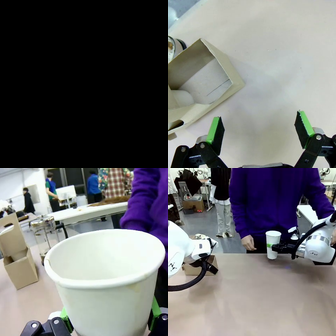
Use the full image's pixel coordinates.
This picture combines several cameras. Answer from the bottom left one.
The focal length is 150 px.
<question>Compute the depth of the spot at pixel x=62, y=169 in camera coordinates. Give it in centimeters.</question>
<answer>552.8 centimeters</answer>
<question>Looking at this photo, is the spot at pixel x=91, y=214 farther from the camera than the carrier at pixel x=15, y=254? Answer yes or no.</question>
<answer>yes</answer>
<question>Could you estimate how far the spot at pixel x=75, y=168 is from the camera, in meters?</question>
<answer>5.632 meters</answer>
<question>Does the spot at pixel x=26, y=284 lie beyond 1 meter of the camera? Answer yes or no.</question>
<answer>no</answer>
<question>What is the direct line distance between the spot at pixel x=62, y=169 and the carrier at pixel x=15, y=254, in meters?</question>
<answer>6.168 meters</answer>
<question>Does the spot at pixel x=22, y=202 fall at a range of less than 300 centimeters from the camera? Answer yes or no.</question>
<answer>no</answer>
